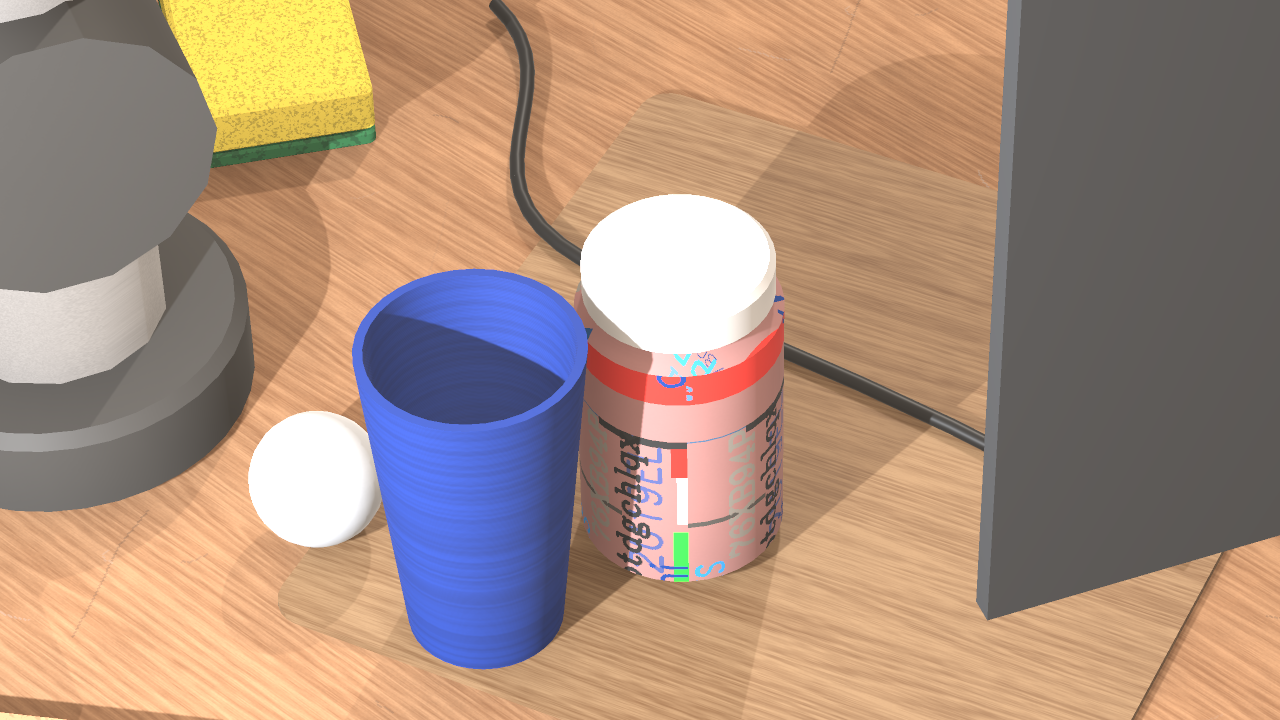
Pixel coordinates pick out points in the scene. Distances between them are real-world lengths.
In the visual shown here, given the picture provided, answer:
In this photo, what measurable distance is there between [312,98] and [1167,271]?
1.358 ft

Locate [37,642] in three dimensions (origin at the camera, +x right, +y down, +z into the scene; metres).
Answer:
(-0.187, 0.088, 1.344)

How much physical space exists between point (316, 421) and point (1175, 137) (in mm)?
328

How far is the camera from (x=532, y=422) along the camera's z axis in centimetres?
124.9

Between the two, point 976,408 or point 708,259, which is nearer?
point 708,259

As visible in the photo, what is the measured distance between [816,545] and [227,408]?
19.6 centimetres

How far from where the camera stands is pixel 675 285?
1284 millimetres

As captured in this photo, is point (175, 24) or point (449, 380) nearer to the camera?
point (449, 380)

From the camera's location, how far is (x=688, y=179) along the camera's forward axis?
1.491 meters

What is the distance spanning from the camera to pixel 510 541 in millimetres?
1284

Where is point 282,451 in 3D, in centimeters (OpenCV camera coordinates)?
(-11.1, 2.8, 134.2)

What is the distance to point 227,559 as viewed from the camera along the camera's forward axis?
1368 millimetres

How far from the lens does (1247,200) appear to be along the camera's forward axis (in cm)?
116.6

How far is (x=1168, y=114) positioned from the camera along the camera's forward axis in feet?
3.716

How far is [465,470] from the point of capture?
1256 millimetres

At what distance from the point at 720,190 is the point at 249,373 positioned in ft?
0.599

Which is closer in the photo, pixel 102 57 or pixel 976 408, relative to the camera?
pixel 102 57
